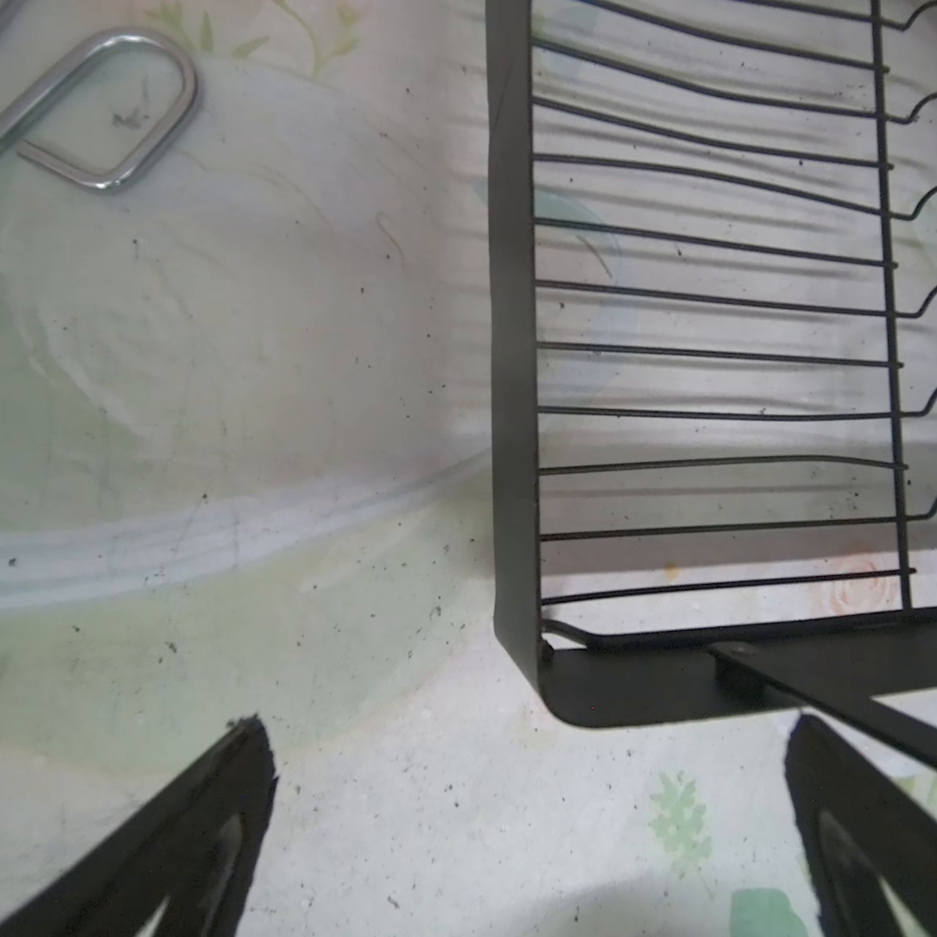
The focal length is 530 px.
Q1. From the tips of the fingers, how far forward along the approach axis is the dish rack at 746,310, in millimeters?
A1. About 140 millimeters

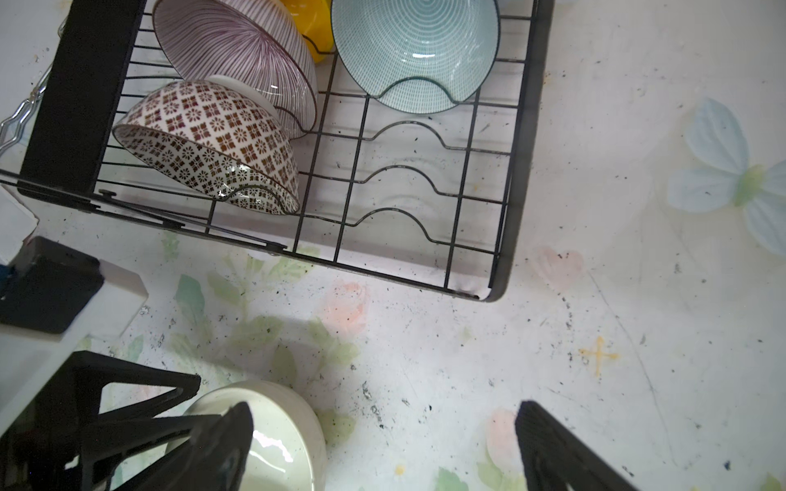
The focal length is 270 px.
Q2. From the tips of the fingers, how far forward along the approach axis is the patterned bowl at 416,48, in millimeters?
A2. About 213 millimeters

